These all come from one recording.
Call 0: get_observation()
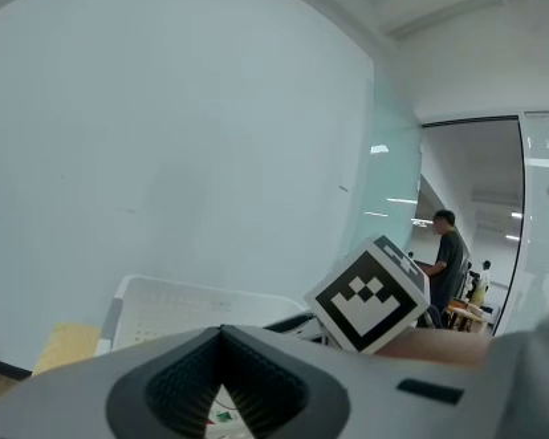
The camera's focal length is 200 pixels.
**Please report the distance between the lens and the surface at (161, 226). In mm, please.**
674mm

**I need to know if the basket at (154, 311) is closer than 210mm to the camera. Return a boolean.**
false

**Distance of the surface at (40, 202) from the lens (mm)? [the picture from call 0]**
399mm

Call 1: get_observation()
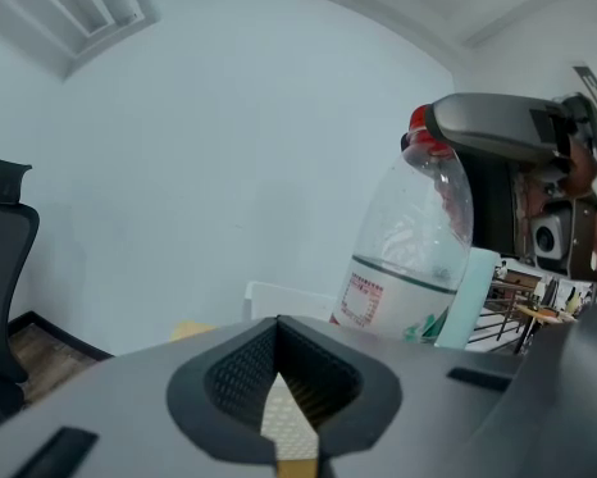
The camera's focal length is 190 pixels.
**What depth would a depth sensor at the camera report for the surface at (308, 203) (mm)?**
870mm

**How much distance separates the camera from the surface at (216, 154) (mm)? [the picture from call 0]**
766mm

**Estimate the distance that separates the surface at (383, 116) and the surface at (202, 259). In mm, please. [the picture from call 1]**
1180mm

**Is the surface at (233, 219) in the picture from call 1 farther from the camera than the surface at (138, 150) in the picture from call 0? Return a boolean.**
true

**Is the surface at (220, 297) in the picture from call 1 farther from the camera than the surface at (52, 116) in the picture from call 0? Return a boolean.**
true

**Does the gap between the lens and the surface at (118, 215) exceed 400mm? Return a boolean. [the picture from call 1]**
true

